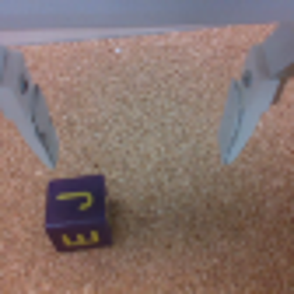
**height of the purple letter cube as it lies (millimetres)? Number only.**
34

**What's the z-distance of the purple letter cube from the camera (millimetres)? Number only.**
216

